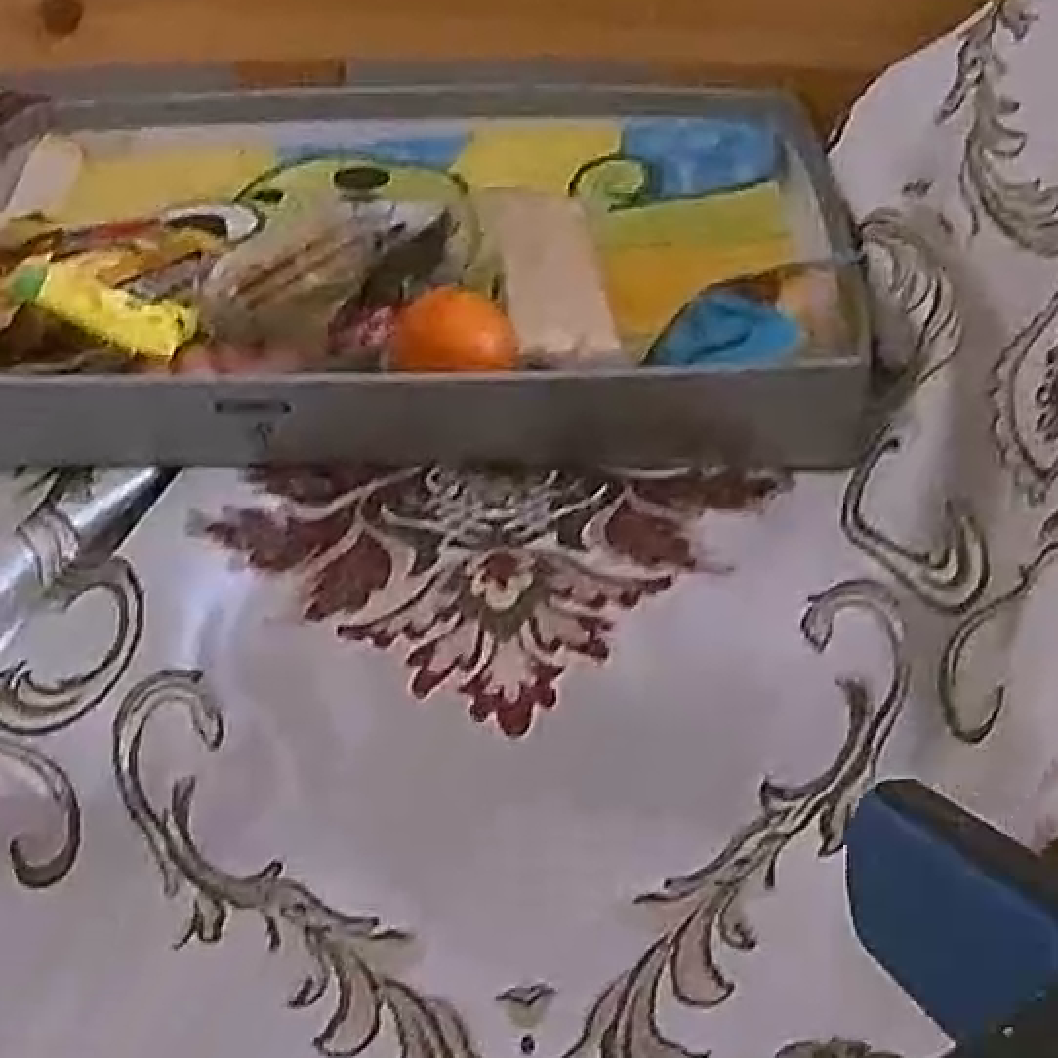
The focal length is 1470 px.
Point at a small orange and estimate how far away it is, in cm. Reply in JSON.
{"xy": [440, 334], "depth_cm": 42.8}
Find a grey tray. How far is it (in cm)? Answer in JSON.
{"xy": [809, 412], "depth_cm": 41.2}
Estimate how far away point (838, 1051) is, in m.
0.272
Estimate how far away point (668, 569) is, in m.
0.386
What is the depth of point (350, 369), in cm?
46.4
